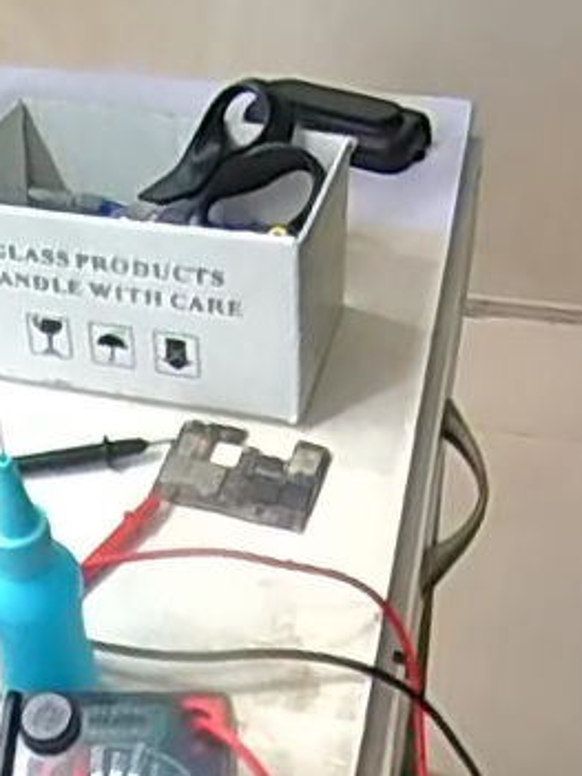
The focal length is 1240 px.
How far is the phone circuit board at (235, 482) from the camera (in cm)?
53.0
